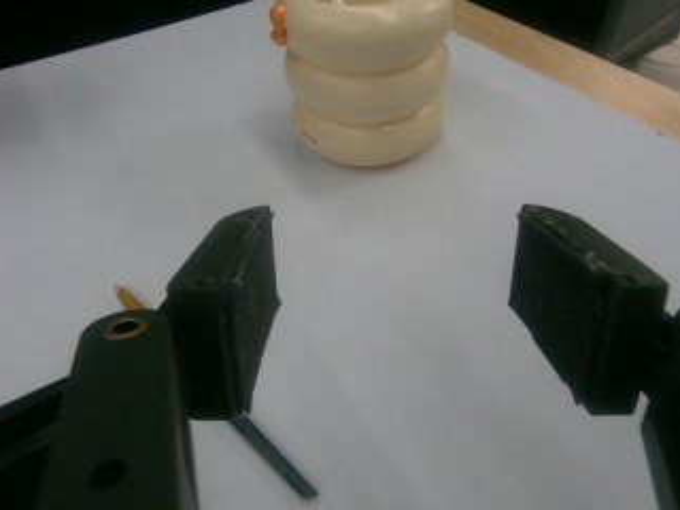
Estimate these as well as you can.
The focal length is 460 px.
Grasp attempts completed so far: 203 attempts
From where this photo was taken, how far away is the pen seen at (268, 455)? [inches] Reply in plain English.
Looks like 7.4 in.

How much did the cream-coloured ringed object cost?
Can't tell from the photo.

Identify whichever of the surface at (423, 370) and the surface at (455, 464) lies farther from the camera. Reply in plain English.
The more distant is the surface at (423, 370).

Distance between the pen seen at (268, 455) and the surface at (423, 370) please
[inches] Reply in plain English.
2.9 in or so.

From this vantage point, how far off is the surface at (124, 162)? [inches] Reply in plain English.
It's roughly 12.8 in from the lens.

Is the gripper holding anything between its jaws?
No, there is nothing held between the jaws.

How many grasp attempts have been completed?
203 attempts

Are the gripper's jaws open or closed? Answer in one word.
Open

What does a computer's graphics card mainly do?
It produces the images that are shown on the screen.

